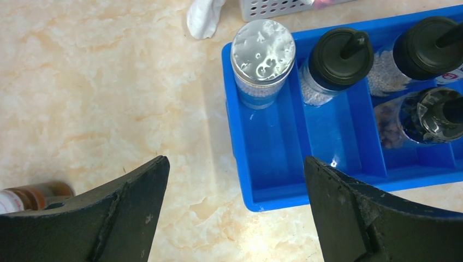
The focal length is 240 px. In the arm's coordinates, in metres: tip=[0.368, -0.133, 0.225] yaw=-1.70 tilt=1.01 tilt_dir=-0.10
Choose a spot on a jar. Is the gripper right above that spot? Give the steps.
Jar: pixel (262, 54)
Spot straight below the gripper: (239, 162)
Error right in the image ~ 0.021 m
Error up in the image ~ 0.093 m
Image right, in the arm's axes = (cos(yaw), sin(yaw)) = (cos(-1.70), sin(-1.70)) = (-0.129, -0.992)
Image up, in the arm's axes = (-sin(yaw), cos(yaw)) = (0.992, -0.129)
Move = error right * image right + error up * image up = 0.021 * (-0.129, -0.992) + 0.093 * (0.992, -0.129) = (0.090, -0.033) m
Goal = tip + move = (0.368, -0.133) + (0.090, -0.033) = (0.458, -0.166) m
Length of the move = sqrt(0.090**2 + (-0.033)**2) = 0.096 m
Lined up (within 0.02 m)? 0.096 >= 0.02, so no
